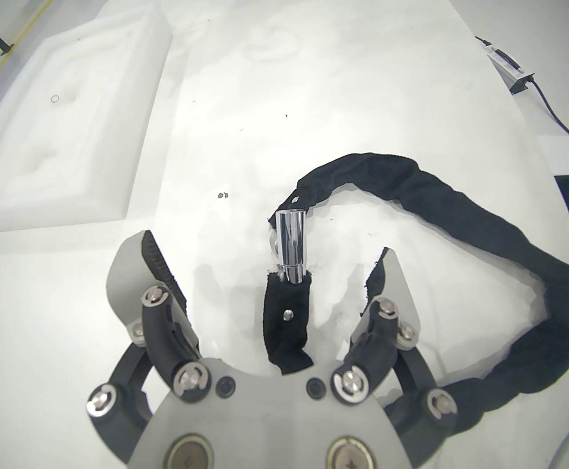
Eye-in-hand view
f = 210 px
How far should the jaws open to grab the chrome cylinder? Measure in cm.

Roughly 1.8cm

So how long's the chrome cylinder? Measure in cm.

Roughly 4.5cm

